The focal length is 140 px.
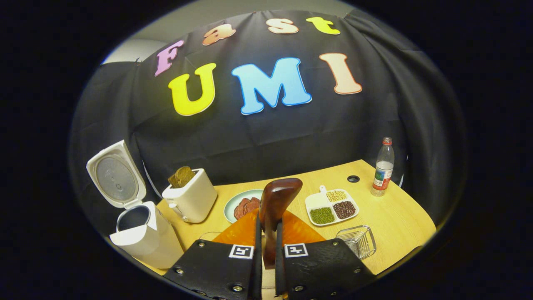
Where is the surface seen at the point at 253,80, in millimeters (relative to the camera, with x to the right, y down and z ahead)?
(-69, -401, 565)

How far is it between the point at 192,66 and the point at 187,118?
36.5 centimetres

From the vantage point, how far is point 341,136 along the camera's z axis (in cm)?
62.7

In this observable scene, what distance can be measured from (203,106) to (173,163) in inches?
17.57

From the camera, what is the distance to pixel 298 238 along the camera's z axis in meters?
0.079

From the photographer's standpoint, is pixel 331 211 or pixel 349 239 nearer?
pixel 349 239

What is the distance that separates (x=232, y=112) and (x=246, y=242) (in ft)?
2.103

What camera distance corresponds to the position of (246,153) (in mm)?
681

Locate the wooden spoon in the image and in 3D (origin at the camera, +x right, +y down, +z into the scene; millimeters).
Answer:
(277, 204), at (7, 44, 94)

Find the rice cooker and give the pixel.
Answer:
(140, 233)

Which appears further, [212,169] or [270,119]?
[212,169]

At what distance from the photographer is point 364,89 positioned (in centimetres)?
52.5

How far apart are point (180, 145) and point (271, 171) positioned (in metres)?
0.562

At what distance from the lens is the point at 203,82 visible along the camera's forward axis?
1.859ft

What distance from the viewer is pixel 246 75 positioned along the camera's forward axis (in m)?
0.557

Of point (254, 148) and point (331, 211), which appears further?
point (254, 148)

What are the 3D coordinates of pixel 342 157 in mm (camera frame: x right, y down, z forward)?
(416, 32, 664)

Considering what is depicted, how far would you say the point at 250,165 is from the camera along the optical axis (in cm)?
70.1

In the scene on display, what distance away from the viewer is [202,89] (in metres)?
0.580
